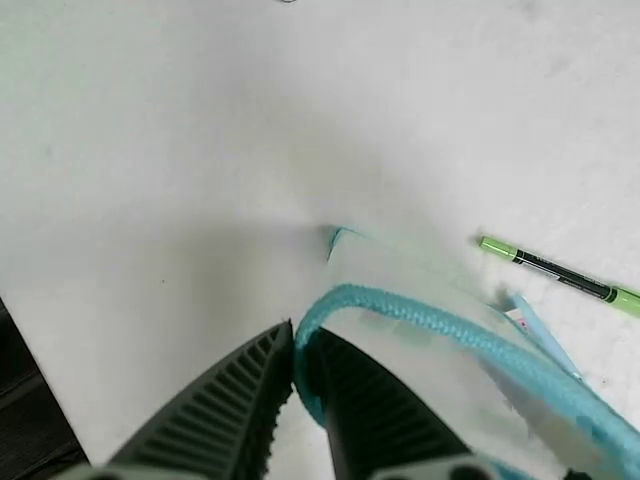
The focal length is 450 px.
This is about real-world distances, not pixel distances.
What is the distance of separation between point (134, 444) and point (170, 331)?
22.1 cm

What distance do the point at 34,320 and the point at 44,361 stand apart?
0.090 ft

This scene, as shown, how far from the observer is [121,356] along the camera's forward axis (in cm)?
29.3

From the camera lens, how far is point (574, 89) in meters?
0.34

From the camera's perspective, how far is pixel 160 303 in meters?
0.30

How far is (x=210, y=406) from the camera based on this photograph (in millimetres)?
96

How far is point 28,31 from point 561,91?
392 mm

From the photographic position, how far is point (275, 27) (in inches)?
13.22

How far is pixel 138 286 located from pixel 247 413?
0.23 metres

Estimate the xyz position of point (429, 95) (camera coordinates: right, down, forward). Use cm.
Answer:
(8.2, -10.9, 33.7)

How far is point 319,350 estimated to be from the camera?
0.12m

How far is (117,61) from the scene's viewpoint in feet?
1.05

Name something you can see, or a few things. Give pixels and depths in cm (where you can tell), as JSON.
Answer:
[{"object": "green pen", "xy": [560, 273], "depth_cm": 30.9}, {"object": "clear pouch", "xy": [420, 290]}]

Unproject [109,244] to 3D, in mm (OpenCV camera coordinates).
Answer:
(-140, 2, 302)

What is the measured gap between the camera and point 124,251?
0.989ft
